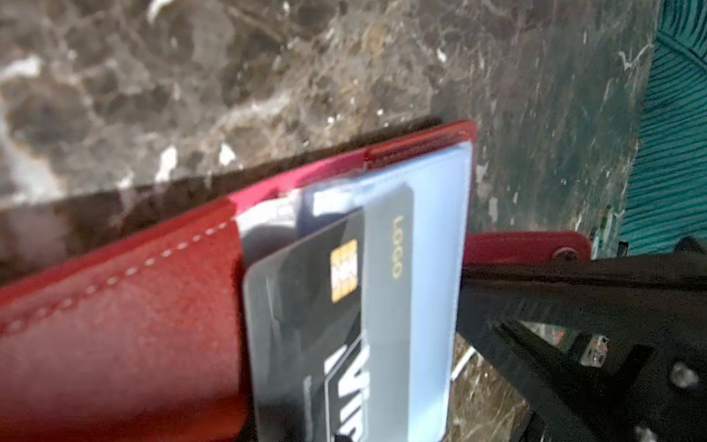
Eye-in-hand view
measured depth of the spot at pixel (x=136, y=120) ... 2.5 inches
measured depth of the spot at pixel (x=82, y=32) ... 2.2 inches
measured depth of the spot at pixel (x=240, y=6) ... 2.9 inches
